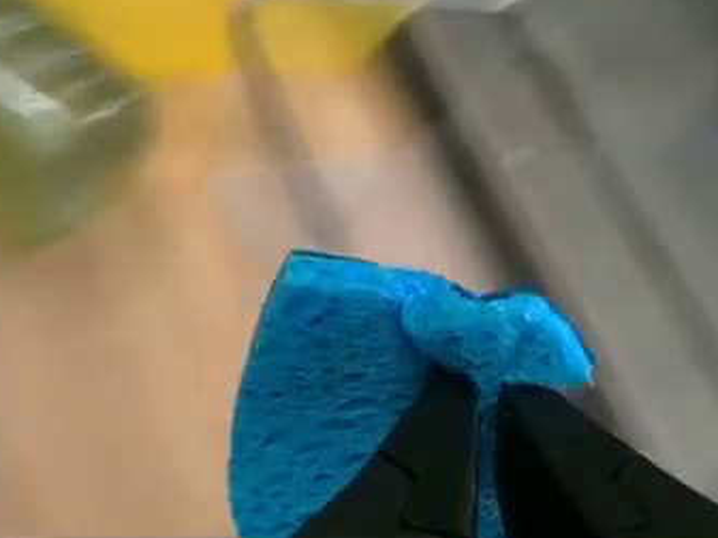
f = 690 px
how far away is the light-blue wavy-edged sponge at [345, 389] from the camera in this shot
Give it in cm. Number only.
10.3

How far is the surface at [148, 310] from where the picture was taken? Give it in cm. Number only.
28.2

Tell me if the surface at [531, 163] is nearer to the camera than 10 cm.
No

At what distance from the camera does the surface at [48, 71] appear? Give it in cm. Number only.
23.8

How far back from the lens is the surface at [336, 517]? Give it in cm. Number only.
6.2

